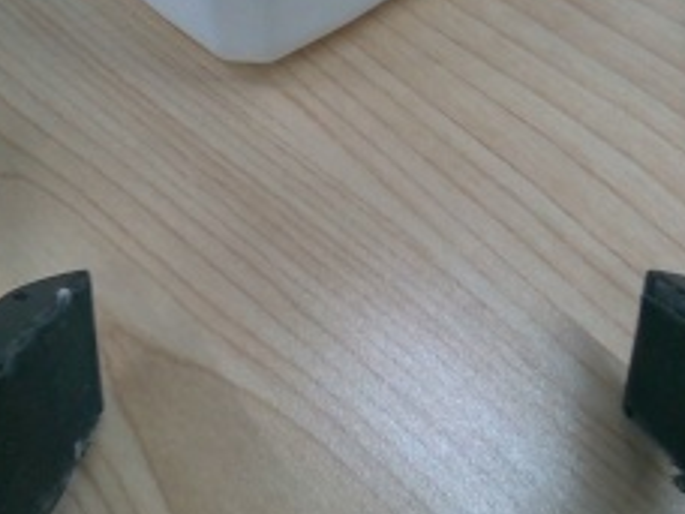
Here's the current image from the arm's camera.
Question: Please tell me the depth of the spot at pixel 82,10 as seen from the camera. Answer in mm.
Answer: About 145 millimetres.

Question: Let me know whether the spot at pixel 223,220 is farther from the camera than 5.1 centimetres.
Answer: Yep

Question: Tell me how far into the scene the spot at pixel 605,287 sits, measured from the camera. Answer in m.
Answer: That's 0.116 metres.

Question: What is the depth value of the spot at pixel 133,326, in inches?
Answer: 4.3 inches or so.

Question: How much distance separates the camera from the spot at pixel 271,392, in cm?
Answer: 10.4 centimetres or so.

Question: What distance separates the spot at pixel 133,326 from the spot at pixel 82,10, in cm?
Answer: About 8.0 centimetres apart.

